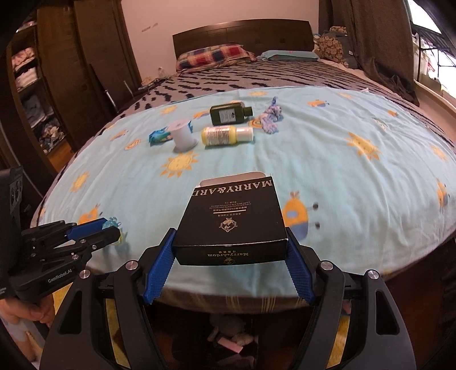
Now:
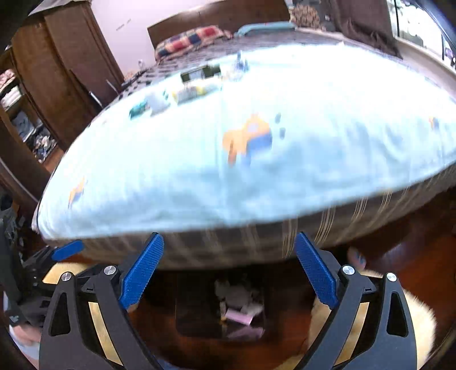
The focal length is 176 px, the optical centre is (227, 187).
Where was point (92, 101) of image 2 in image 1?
[106, 101]
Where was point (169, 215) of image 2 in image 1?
[198, 280]
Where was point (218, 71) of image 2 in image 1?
[250, 114]
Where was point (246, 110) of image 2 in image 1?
[284, 187]
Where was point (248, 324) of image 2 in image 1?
[238, 353]
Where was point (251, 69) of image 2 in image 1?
[284, 120]
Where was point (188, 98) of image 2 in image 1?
[218, 145]
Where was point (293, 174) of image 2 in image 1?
hidden
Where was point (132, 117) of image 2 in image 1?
[152, 144]
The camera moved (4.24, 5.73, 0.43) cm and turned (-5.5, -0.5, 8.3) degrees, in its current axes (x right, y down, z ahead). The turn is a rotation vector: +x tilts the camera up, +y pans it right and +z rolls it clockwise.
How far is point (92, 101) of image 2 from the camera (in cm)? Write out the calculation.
Same point in image 1: (106, 101)
Lens distortion: too large to triangulate
Depth by eye ≈ 111.4 cm
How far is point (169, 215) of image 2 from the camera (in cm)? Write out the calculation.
Same point in image 1: (198, 280)
Lens distortion: too large to triangulate
Depth by eye ≈ 16.9 cm
